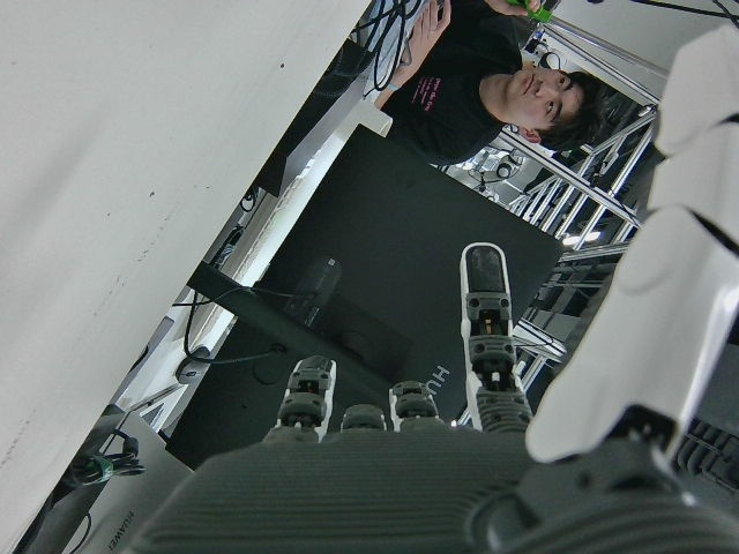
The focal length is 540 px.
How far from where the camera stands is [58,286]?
12.51 inches

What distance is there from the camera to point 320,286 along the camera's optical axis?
0.698 metres

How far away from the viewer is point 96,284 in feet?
1.175

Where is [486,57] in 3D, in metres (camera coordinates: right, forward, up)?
(0.306, 1.418, 0.594)

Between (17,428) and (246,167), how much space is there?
269mm

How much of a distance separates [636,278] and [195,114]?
0.323m

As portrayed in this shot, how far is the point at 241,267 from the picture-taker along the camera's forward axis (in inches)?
34.01

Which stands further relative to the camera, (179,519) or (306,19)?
(306,19)

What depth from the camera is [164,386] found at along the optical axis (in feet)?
3.311

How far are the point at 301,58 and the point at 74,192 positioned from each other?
242mm

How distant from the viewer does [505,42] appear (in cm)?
141.1

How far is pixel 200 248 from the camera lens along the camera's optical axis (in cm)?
49.5

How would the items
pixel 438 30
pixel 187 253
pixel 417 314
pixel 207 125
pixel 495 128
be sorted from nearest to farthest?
1. pixel 207 125
2. pixel 187 253
3. pixel 417 314
4. pixel 438 30
5. pixel 495 128

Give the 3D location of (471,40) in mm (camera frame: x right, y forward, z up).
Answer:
(265, 1413, 634)

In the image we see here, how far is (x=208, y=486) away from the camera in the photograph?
0.277ft

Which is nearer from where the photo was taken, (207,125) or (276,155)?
(207,125)

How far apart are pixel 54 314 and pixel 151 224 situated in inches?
3.46

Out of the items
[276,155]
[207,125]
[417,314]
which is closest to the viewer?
[207,125]

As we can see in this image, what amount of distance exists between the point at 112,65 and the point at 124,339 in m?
0.275

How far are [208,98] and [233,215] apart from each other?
0.319m

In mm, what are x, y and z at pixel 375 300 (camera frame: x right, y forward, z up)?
(6, 688, -25)

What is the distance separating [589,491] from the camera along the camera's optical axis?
2.83 inches
